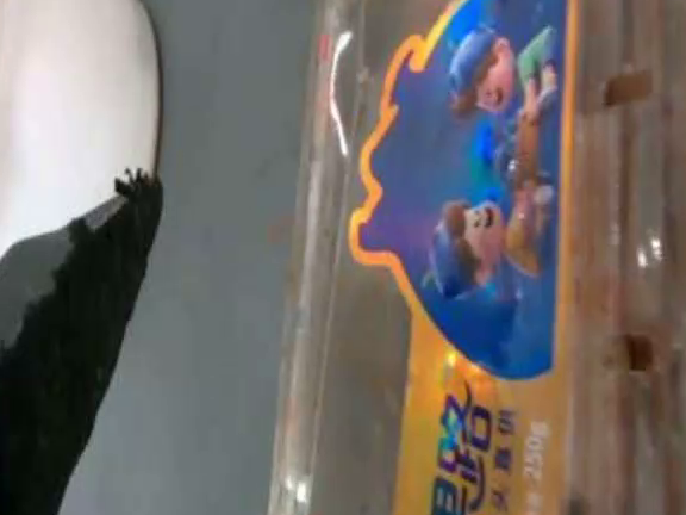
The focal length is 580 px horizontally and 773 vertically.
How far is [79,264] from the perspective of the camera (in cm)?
9.4

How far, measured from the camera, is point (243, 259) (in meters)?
0.248

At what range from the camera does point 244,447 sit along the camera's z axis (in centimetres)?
23.3

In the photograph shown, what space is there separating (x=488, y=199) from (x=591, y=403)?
36 mm

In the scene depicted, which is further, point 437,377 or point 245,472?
point 245,472

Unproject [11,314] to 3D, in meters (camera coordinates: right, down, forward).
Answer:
(-0.047, 0.006, 0.083)

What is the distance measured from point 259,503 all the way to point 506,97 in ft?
0.509

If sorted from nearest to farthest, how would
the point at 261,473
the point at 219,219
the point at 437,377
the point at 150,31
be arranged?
the point at 437,377 → the point at 261,473 → the point at 219,219 → the point at 150,31

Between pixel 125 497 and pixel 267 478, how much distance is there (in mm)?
110

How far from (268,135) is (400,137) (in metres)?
0.118

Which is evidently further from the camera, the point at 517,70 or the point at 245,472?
the point at 245,472

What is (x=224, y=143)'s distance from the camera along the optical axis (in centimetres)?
26.9

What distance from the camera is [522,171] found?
0.376 ft

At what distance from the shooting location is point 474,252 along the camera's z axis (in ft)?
0.394

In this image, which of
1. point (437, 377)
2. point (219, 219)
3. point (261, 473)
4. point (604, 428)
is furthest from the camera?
point (219, 219)

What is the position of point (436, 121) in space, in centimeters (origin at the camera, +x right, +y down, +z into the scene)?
(2.2, -2.4, 13.2)

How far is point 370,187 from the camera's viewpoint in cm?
14.2

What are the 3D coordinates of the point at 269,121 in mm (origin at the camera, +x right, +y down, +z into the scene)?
(-31, -44, 246)

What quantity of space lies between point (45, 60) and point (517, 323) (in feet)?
0.762

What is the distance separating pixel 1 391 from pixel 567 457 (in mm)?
88

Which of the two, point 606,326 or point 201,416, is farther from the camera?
point 201,416

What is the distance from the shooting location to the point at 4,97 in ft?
0.780

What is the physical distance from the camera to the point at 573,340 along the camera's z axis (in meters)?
0.104
